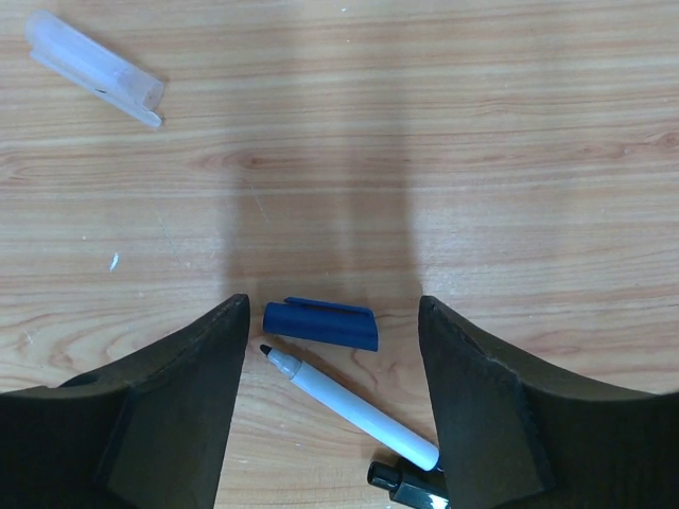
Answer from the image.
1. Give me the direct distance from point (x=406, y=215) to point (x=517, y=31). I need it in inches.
2.8 in
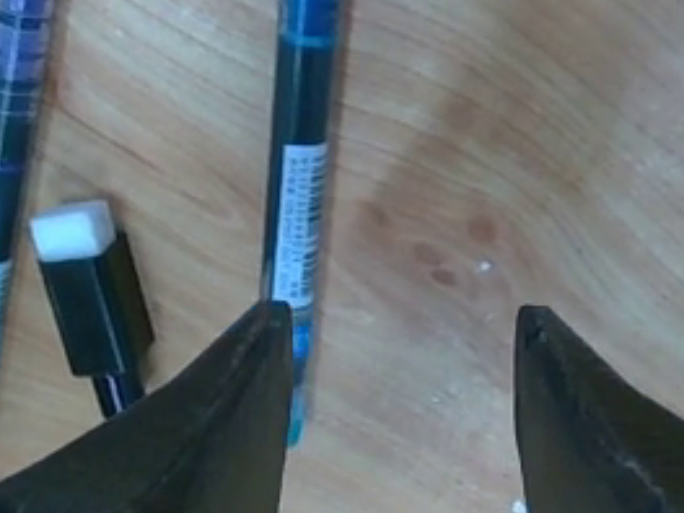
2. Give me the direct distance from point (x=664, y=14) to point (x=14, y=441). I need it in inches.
5.9 in
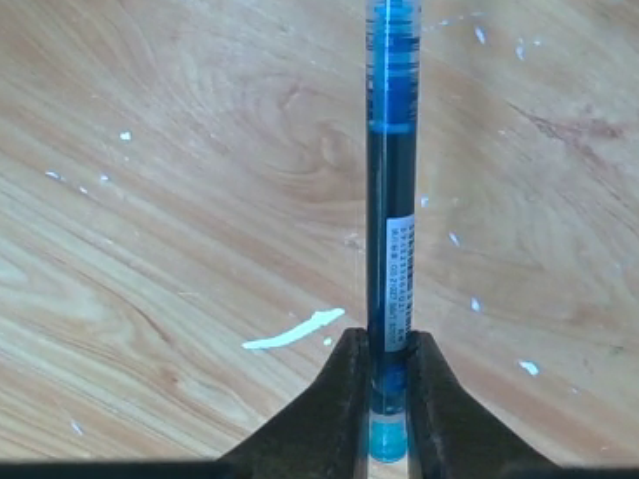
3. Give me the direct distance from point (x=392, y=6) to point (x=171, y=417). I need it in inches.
6.2 in
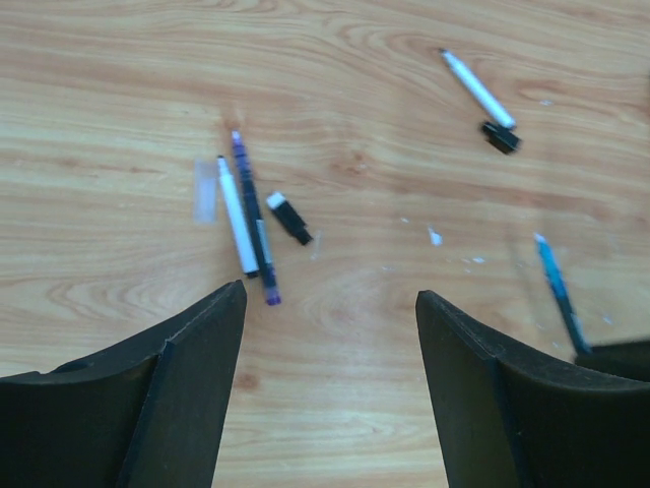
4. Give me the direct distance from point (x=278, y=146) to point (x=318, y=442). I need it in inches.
8.3 in
